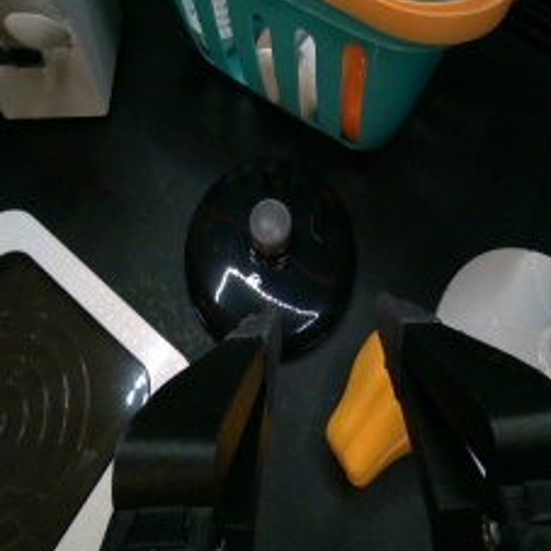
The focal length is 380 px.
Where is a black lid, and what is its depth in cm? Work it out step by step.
Pixel: (273, 253)
Opposite edges: (187, 237), (354, 270)
Size in the image = √((354 − 187)² + (270 − 237)²) = 170 px
True size ≈ 11.3 cm
Depth = focal length × true size / size in the image = 380 × 11.3 / 170 = 25.3 cm
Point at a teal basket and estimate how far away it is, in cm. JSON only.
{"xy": [292, 47], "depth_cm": 24.1}
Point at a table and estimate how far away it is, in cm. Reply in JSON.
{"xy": [98, 168], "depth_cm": 28.8}
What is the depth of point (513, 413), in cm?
7.3
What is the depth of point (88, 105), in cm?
29.6
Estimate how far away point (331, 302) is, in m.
0.24
